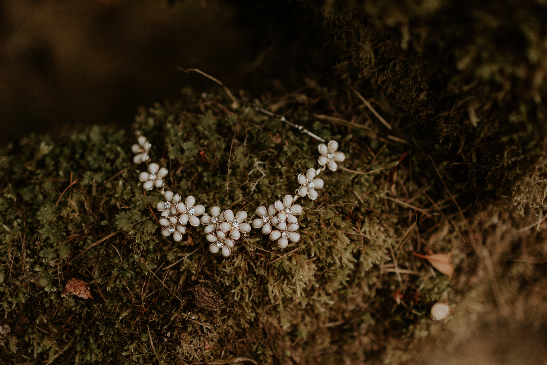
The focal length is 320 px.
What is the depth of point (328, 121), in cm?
27.5
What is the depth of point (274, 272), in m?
0.227
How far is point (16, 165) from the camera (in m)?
0.273
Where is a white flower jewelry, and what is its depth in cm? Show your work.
Pixel: (226, 219)
Endpoints: (157, 208), (316, 196)
Size in the image = √((316 - 157)² + (208 - 196)²) = 159 px
Actual size ≈ 11.6 cm
Depth = focal length · actual size / size in the image = 320 · 11.6 / 159 = 23.3 cm
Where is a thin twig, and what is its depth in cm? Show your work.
Pixel: (372, 109)
Endpoints: (351, 87), (391, 128)
Size in the image = √((391 - 351)² + (128 - 87)²) = 57 px
Actual size ≈ 4.7 cm
Depth = focal length · actual size / size in the image = 320 · 4.7 / 57 = 26.4 cm
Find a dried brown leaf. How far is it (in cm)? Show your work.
Pixel: (440, 262)
Endpoints: (414, 252), (453, 269)
Size in the image = √((453 - 414)² + (269 - 252)²) = 43 px
Actual size ≈ 3.5 cm
Depth = focal length · actual size / size in the image = 320 · 3.5 / 43 = 26.0 cm
